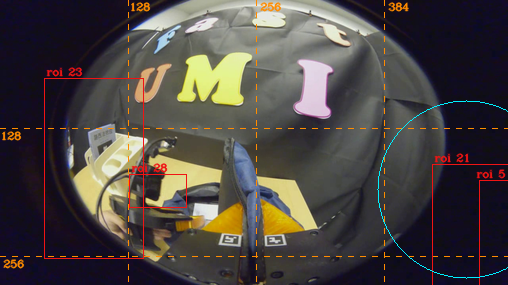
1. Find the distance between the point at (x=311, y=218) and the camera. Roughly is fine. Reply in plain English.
From the look of it, the point at (x=311, y=218) is 387 mm from the camera.
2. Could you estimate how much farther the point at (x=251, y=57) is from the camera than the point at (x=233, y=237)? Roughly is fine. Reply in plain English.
The depth offset of the point at (x=251, y=57) relative to the point at (x=233, y=237) is 372 mm.
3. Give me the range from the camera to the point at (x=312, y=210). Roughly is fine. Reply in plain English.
The camera is separated from the point at (x=312, y=210) by 625 mm.
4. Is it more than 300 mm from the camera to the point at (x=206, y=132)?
Yes.
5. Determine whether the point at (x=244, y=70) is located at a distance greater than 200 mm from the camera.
Yes.
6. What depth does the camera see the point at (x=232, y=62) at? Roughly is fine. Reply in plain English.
From the lens, the point at (x=232, y=62) is about 456 mm away.
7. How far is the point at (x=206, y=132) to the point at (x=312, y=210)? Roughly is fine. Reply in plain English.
The actual distance between the point at (x=206, y=132) and the point at (x=312, y=210) is close to 734 mm.
